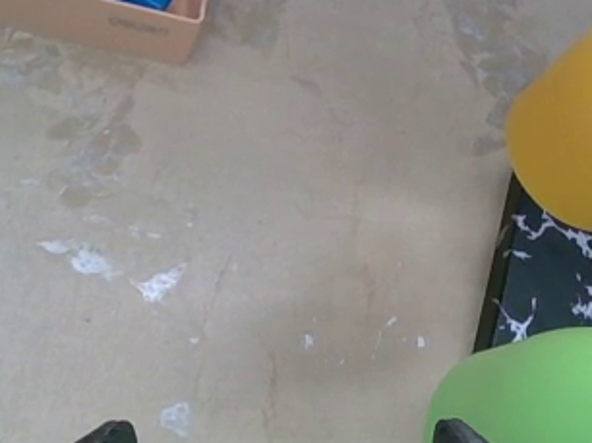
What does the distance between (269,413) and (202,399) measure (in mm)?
37

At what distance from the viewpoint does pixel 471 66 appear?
0.532 meters

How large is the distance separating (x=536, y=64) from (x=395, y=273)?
0.213 m

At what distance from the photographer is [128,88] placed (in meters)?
0.433

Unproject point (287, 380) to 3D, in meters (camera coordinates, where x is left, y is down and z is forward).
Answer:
(0.005, 0.086, 0.403)

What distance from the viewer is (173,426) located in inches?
14.69

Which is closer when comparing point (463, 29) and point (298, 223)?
point (298, 223)

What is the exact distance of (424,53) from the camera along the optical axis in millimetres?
521

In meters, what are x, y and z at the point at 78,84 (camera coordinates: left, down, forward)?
(0.118, -0.073, 0.423)

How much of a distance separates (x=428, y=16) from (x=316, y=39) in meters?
0.093

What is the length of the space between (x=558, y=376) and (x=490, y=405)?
0.093 feet

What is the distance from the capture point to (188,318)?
0.396m

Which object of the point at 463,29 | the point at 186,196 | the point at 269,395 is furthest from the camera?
the point at 463,29

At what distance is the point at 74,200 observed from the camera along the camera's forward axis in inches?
15.69

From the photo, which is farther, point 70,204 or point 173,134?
point 173,134

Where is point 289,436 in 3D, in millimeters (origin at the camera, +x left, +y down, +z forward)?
(4, 115, 392)

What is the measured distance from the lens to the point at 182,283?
402mm

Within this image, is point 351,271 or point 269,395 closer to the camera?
point 269,395

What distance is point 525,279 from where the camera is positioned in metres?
0.459

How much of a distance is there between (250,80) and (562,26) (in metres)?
0.264

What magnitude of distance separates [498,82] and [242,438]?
0.310 meters

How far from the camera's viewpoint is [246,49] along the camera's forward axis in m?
0.471

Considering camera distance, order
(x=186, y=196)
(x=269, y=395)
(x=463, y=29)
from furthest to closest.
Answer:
1. (x=463, y=29)
2. (x=186, y=196)
3. (x=269, y=395)
